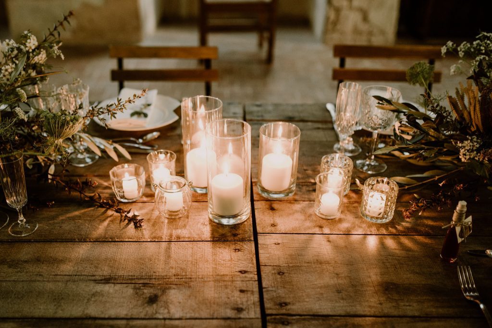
[request] Guess how far the white ceramic plate is from the lens. Give it in feet. Use a full sentence.
[reply] From where the picture was taken, the white ceramic plate is about 5.6 ft away.
[request] Estimate the distance between the camera and the small glass bottle @ (452, 234). Give it in feet. Use a full sentence.
[reply] The small glass bottle @ (452, 234) appears at a camera distance of 4.0 ft.
[request] Using depth, how far is the clear glass votive @ (228, 170) from the small glass bottle @ (452, 234)? Give it in feet. Use a full sentence.
[reply] distance from the clear glass votive @ (228, 170) to the small glass bottle @ (452, 234) is roughly 1.4 ft
